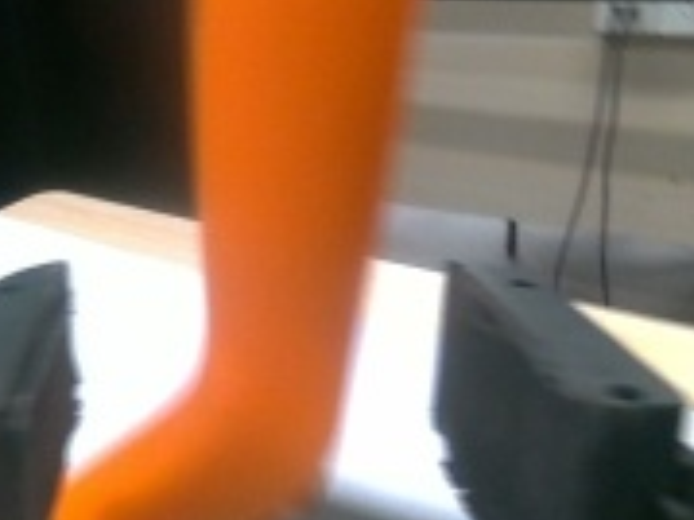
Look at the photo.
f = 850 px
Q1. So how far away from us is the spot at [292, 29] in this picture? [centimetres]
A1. It's about 9.0 centimetres away.

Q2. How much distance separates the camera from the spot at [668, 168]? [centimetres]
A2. The depth is 142.7 centimetres.

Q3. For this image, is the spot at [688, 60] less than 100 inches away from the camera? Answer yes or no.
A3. Yes

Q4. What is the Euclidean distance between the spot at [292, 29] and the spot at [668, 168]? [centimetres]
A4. Roughly 143.0 centimetres in a straight line.

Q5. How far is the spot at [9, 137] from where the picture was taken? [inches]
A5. Depth: 57.0 inches.

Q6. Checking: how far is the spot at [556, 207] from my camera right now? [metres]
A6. It's roughly 1.534 metres from the lens.

